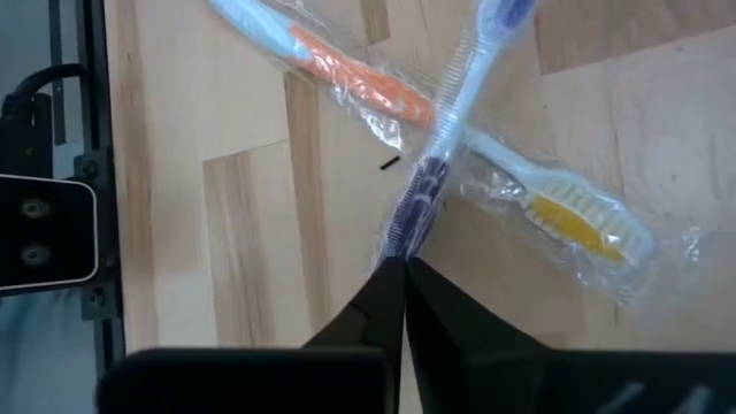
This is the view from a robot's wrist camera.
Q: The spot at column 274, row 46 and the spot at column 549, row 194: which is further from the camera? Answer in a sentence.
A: For the spot at column 274, row 46 versus the spot at column 549, row 194, the deeper object is the spot at column 274, row 46.
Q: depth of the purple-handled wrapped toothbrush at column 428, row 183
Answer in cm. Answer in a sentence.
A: Seen from the camera, the purple-handled wrapped toothbrush at column 428, row 183 lies at a depth of 11.4 centimetres.
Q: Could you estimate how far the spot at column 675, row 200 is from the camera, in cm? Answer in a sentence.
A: The camera depth at the spot at column 675, row 200 is 9.5 centimetres.
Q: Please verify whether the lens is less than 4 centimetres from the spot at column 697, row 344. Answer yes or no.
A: No.
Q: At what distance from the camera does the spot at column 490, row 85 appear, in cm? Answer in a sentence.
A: From the viewpoint of this photo, the spot at column 490, row 85 is 11.4 centimetres away.
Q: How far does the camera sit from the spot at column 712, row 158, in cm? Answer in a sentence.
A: The z-distance from the camera to the spot at column 712, row 158 is 9.3 centimetres.
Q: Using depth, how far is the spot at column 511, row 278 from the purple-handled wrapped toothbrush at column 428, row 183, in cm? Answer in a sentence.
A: The straight-line distance between the spot at column 511, row 278 and the purple-handled wrapped toothbrush at column 428, row 183 is 3.7 centimetres.
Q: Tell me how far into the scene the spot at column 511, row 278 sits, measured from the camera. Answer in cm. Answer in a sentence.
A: Along the camera's viewing axis, the spot at column 511, row 278 is 10.9 centimetres out.
